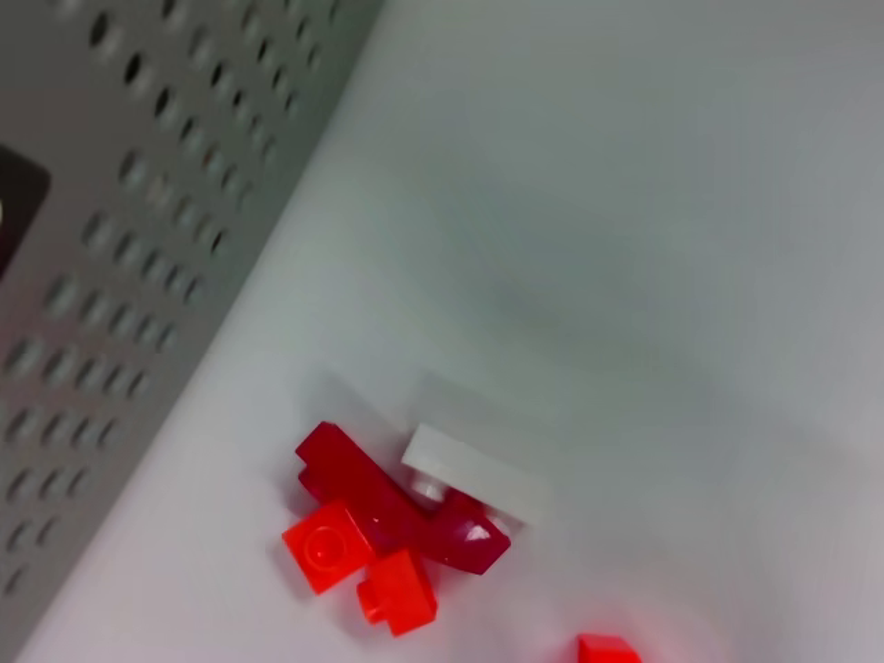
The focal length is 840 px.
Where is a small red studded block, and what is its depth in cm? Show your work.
Location: (326, 544)
Edge pixels: (311, 517), (346, 576)
Span in the image = sqrt((346 - 311)^2 + (576 - 517)^2) = 69 px
Real span: about 1.5 cm
Depth = focal length * real span / span in the image = 840 * 1.5 / 69 = 18.3 cm
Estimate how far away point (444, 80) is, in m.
0.201
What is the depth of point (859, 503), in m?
0.184
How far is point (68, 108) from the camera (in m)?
0.100
